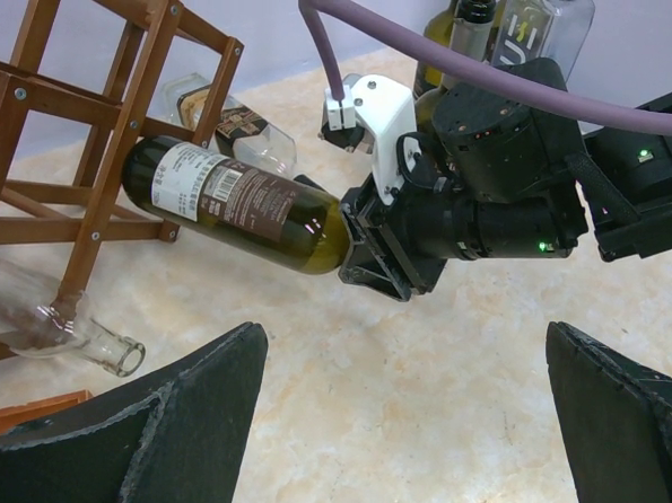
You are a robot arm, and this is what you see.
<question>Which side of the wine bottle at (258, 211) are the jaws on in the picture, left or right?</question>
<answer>right</answer>
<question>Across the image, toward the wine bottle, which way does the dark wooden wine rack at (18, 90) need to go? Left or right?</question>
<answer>right</answer>
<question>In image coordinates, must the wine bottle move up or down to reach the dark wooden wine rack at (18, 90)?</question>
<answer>up</answer>
